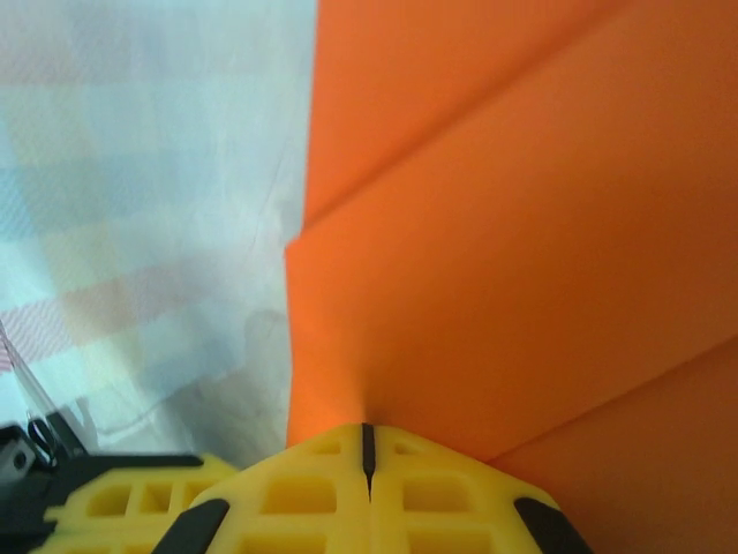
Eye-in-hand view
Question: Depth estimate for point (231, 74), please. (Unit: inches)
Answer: 3.5 in

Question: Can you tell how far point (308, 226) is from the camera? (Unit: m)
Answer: 0.087 m

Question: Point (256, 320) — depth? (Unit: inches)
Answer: 4.4 in

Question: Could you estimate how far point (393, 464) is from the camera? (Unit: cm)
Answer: 7.2 cm

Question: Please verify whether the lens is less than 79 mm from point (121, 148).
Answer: no

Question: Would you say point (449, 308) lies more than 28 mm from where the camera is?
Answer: yes

